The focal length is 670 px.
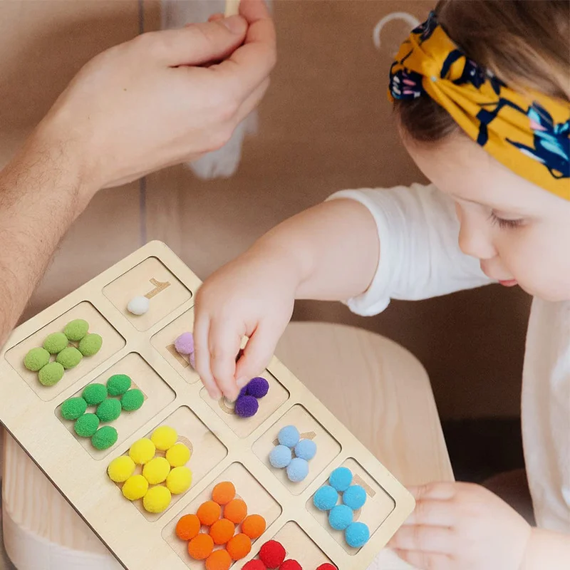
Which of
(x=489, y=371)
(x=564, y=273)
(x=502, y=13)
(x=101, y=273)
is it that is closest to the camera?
(x=502, y=13)

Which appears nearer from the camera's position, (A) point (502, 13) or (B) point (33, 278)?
(A) point (502, 13)

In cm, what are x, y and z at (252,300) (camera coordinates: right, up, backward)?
(-3, -1, -52)

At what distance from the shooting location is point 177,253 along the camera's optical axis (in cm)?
82

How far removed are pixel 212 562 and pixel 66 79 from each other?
0.46 meters

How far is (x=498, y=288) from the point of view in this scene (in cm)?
86

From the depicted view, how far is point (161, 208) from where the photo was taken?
0.77 metres

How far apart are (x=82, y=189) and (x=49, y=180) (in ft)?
0.10

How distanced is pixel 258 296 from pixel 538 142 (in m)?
0.23

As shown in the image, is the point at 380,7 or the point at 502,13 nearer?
the point at 502,13

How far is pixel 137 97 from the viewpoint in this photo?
0.54 meters

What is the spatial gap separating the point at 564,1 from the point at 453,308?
547 mm

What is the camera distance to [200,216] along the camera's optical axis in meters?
0.79

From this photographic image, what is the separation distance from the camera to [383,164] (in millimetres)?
771

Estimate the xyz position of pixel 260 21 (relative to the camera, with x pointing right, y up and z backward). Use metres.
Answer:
(-0.02, 0.23, -0.57)

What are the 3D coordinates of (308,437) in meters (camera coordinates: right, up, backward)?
(0.02, -0.13, -0.55)

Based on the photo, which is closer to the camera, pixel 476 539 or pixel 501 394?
pixel 476 539

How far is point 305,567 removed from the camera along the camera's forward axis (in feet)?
1.60

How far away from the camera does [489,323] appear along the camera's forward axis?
0.90 meters

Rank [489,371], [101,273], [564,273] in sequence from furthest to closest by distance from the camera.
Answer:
1. [489,371]
2. [101,273]
3. [564,273]

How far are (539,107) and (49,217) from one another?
0.35m

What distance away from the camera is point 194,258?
831 mm

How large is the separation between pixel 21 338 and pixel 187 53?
265mm
